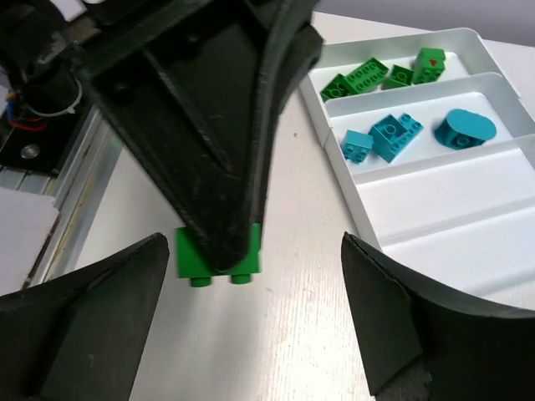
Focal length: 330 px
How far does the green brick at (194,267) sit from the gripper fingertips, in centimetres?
approximately 3.3 centimetres
